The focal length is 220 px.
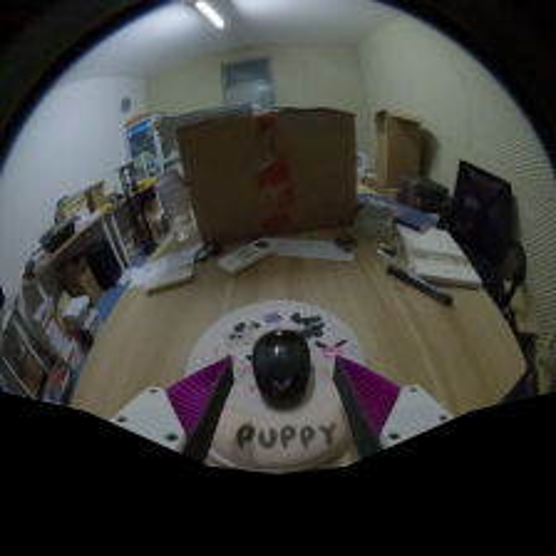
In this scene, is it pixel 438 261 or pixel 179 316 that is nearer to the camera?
pixel 179 316

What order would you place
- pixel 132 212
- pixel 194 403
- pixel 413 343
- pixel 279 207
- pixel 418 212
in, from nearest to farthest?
pixel 194 403, pixel 413 343, pixel 279 207, pixel 418 212, pixel 132 212

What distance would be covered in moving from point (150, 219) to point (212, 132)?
2.693 m

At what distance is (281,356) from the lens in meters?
0.210

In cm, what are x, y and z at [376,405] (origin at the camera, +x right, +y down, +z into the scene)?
(4.7, 6.2, 8.3)

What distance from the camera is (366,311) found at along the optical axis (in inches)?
12.44

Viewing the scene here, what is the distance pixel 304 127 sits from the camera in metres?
0.406

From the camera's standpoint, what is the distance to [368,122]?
9.818 ft

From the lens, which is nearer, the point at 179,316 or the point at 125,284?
the point at 179,316

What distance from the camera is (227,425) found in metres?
0.183

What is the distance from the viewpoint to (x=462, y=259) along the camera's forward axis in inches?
14.58

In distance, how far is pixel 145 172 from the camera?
8.325 feet

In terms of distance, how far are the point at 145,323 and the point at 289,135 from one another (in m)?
0.492

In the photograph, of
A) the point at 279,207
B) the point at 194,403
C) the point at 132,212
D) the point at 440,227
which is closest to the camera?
the point at 194,403

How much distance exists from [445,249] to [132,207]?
2.868 m

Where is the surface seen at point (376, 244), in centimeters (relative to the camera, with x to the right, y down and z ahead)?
(23.4, -7.9, 48.1)

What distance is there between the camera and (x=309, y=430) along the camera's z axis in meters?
0.168

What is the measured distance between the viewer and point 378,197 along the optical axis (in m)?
0.714

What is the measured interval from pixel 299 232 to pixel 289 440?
0.488m

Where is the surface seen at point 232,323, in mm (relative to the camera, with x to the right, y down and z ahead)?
(-71, 71, 323)

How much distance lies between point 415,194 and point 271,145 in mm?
1590

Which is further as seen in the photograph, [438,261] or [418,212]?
[418,212]

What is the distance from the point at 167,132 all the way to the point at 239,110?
185 mm
